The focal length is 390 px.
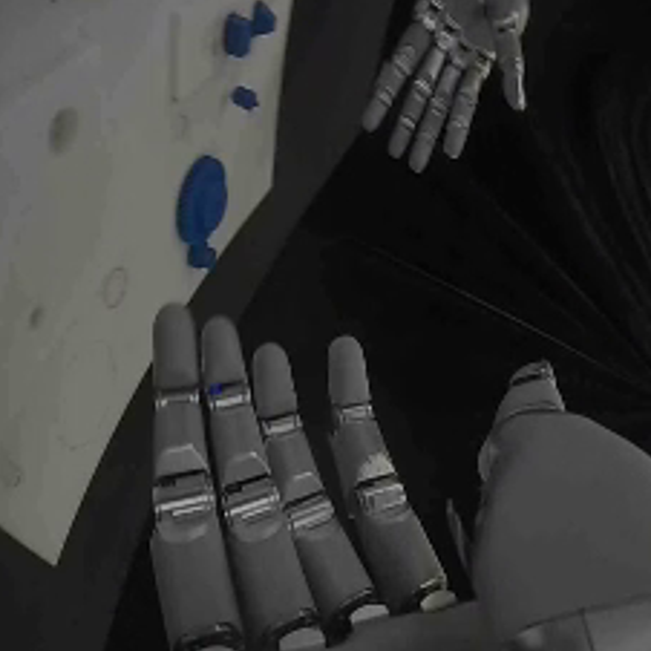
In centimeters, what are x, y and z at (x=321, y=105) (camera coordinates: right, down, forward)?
(-1.9, -26.4, 56.7)

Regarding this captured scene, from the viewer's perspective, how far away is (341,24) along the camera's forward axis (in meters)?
0.499

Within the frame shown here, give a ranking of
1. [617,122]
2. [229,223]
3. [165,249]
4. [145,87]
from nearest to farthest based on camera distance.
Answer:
[145,87] < [165,249] < [229,223] < [617,122]

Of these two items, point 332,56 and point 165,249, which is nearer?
point 165,249

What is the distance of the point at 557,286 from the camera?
34.79 inches

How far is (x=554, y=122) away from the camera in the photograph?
86.3cm

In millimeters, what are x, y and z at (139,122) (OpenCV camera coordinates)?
(-127, -105, 240)

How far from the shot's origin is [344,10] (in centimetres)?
48.5

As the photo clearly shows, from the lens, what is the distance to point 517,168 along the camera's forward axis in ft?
2.896

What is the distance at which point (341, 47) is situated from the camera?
0.538 m

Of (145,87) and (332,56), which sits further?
(332,56)

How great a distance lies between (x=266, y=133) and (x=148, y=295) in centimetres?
20.5

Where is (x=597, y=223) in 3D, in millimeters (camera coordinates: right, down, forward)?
(717, -249, 865)

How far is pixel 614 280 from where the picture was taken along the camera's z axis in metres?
0.867

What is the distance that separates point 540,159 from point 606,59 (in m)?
0.402

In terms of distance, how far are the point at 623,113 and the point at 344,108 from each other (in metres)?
0.861

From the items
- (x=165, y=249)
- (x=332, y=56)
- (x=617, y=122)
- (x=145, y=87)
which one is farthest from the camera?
(x=617, y=122)

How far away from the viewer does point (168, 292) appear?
358 millimetres

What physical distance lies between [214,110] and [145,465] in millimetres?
287

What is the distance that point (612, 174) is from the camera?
0.862 meters

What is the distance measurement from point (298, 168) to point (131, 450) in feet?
1.251

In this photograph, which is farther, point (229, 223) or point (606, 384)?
point (606, 384)

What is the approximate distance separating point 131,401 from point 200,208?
0.488 ft
